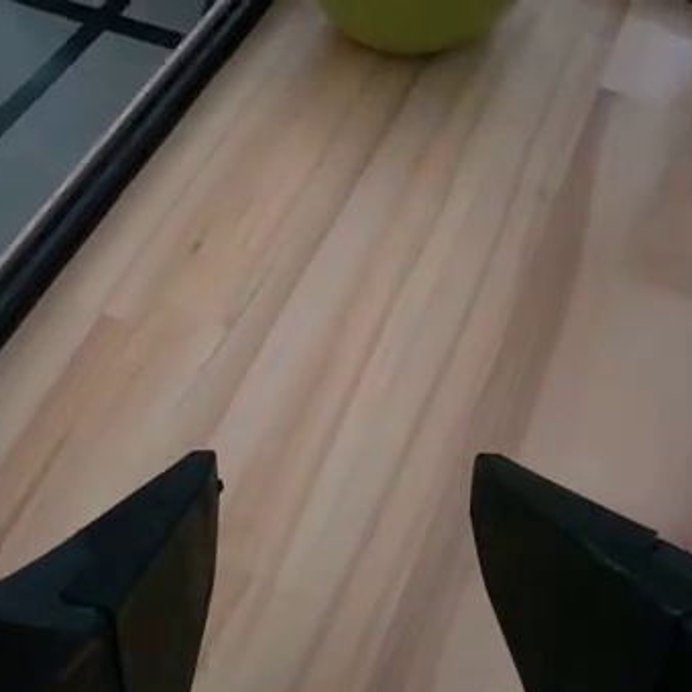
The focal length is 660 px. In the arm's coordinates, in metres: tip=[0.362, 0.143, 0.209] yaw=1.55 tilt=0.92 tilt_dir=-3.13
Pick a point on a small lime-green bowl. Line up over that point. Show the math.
Small lime-green bowl: at (438, 33)
Spot straight below the gripper: (347, 679)
Gap right in the picture ≈ 0.077 m
Gap up in the picture ≈ 0.390 m
Picture right, in the arm's axes = (cos(yaw), sin(yaw)) = (cos(1.55), sin(1.55)) = (0.021, 1.000)
Picture up, in the arm's axes = (-sin(yaw), cos(yaw)) = (-1.000, 0.021)
Move = gap right · picture right + gap up · picture up = 0.077 · (0.021, 1.000) + 0.390 · (-1.000, 0.021) = (-0.388, 0.085) m
Target = tip + move = (0.362, 0.143) + (-0.388, 0.085) = (-0.026, 0.228) m
Length of the move = √((-0.388)² + 0.085²) = 0.397 m
Lined up before moving (within 0.02 m)? 0.397 ≥ 0.02, so no
